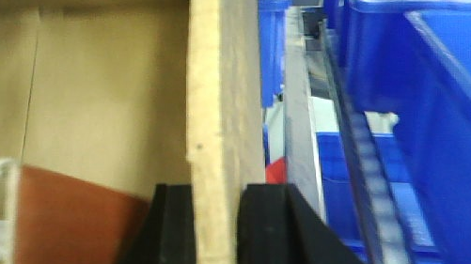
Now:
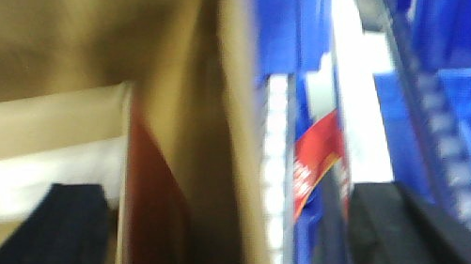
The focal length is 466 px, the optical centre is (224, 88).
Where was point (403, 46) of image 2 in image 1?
[341, 93]
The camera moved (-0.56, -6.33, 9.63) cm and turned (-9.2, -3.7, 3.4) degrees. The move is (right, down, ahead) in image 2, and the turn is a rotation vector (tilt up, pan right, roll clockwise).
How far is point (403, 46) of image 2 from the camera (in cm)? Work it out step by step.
Same point in image 1: (341, 93)
Lens distortion: small
Without the rotation = (341, 93) rotated by (9.2, 3.7, -3.4) degrees = (373, 9)
Shift in y = 9 - 46 = -37 px
Pixels from centre = 9 - 88 = -79 px
Depth = (focal length × move down - pixels from centre × move ahead) / shift = (466 × (-6.33) - (-79) × 9.63) / (-37) = (-2949.78 - (-760.77)) / (-37) = -2189.01 / (-37) = 59.2 cm
